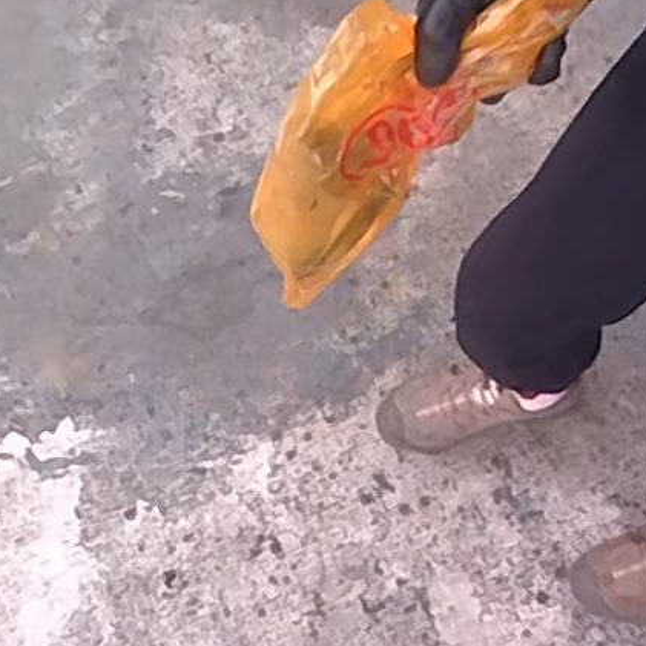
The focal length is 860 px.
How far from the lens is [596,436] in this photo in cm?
122.8

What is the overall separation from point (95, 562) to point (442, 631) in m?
0.48

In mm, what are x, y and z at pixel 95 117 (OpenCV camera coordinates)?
(-390, -352, 1504)

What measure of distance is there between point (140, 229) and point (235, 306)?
21.0cm

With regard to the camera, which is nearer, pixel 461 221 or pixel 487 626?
pixel 487 626

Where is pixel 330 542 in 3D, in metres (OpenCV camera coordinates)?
(0.011, 0.303, 1.169)

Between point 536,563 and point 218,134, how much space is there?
85.7 centimetres

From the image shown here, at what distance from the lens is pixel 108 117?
4.924 feet

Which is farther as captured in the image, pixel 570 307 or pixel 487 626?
pixel 487 626

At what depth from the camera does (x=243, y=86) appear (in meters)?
1.51

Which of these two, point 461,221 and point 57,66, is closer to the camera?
point 461,221

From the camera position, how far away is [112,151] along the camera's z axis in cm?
146.0

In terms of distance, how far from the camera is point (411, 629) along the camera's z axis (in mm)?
1110

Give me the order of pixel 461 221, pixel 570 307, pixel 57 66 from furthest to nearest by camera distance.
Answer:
pixel 57 66, pixel 461 221, pixel 570 307

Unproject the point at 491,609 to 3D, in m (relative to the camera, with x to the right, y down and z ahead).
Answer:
(0.224, 0.382, 1.119)

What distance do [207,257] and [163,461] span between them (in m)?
0.34

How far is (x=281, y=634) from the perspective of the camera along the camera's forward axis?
3.645 ft

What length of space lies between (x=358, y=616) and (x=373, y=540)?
103 mm

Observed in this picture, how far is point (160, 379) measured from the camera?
129.0 cm

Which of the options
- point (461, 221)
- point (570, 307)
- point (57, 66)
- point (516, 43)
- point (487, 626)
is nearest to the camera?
point (516, 43)

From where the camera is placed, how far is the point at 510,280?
0.70m

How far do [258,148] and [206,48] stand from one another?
249mm

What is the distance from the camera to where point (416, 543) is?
116.4 centimetres
